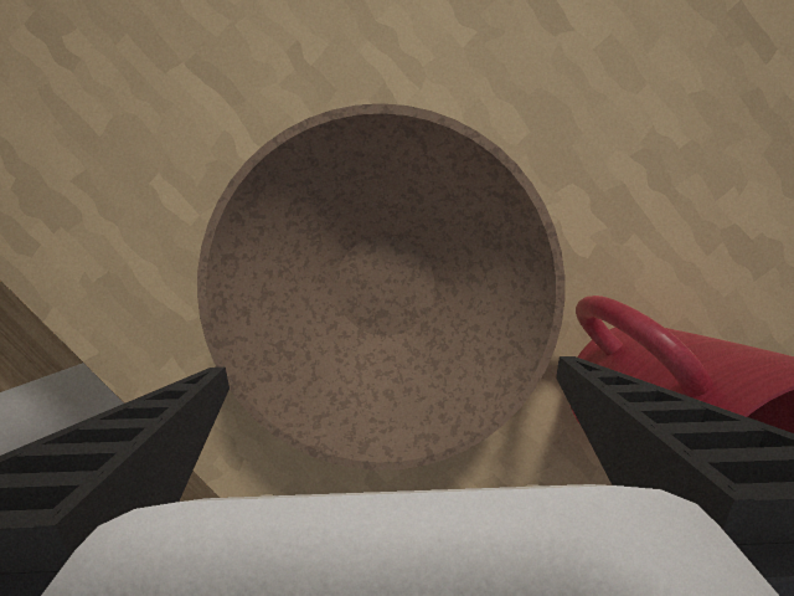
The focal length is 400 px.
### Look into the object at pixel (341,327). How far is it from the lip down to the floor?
50 mm

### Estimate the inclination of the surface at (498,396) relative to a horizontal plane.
55°

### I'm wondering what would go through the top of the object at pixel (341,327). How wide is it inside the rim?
163 mm

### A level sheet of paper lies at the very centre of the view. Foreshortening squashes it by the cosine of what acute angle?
7°

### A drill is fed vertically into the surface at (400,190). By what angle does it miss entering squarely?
40°

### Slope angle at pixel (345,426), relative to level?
48°

